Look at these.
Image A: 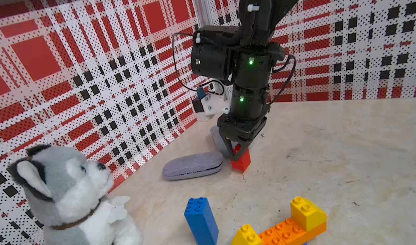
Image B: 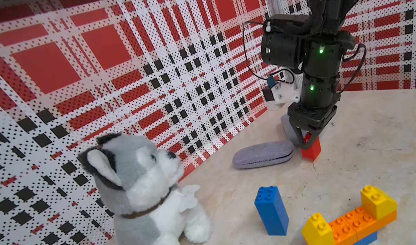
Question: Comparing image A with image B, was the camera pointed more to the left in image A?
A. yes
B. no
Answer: B

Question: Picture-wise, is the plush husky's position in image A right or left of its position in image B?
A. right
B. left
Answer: B

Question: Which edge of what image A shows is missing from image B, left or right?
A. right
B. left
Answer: A

